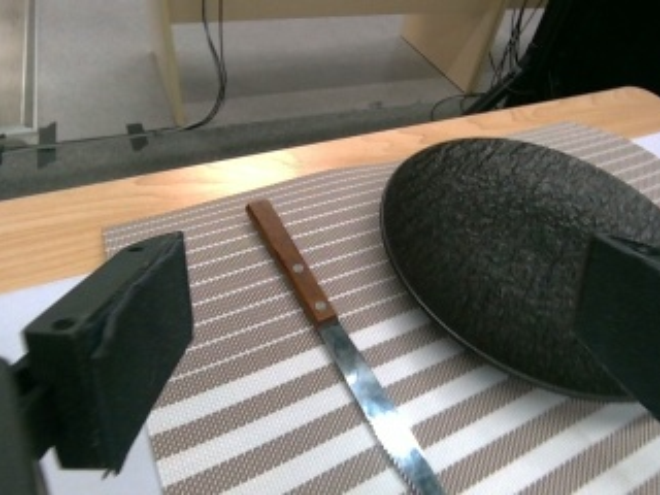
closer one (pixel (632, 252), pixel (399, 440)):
Pixel (632, 252)
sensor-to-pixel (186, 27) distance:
200.8cm
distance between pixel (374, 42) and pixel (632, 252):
223.2cm
